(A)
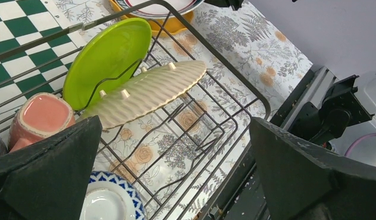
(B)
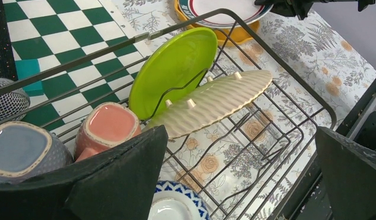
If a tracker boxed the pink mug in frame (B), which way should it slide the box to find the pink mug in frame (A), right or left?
left
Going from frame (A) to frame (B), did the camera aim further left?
yes
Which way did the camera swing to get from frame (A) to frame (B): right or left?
left
